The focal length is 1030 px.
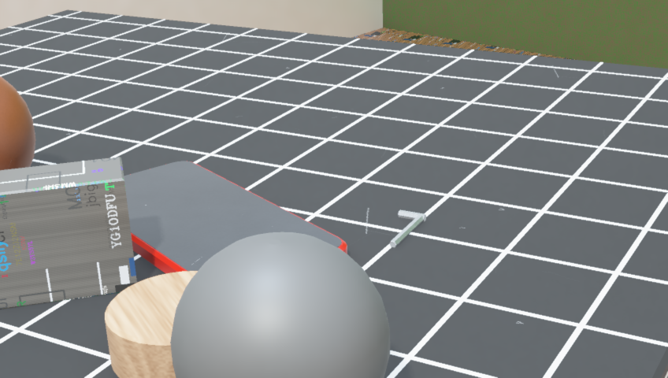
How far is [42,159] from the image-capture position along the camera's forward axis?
575 mm

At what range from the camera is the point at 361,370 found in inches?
11.54

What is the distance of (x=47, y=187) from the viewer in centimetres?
39.9

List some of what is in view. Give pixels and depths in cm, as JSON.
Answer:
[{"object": "hex key", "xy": [410, 227], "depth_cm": 46.4}]

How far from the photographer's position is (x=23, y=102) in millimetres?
497

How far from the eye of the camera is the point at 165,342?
0.344 m

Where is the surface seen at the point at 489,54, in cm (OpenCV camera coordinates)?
(11.2, -9.7, 74.4)

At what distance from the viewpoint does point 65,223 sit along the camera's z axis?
0.405 m

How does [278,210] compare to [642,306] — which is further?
[278,210]

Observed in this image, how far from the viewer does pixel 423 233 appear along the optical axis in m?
0.464

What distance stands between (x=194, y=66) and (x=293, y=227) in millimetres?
319

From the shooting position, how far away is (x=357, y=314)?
0.294 metres

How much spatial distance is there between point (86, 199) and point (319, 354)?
0.513 feet

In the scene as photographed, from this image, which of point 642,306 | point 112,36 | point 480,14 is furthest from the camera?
point 480,14

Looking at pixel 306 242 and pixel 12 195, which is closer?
pixel 306 242

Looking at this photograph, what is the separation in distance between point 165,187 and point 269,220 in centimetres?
7.0

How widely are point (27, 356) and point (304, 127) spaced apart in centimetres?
26.7

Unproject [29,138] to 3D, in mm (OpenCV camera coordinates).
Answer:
(-145, -24, 494)
